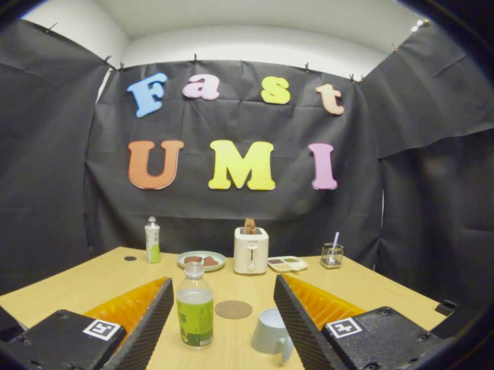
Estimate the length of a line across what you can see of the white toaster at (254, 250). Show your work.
True size ~ 12.1 cm
Edge pixels: (234, 250), (267, 250)
Size in pixels = 267 - 234 = 33 px
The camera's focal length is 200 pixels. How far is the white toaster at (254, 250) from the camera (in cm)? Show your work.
Depth = focal length * true size / size in pixels = 200 * 12.1 / 33 = 73.3 cm
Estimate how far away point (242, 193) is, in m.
1.040
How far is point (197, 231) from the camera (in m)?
1.021
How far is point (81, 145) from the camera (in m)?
0.917
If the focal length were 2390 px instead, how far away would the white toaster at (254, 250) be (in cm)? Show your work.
Depth = focal length * true size / size in pixels = 2390 * 12.1 / 33 = 876.3 cm
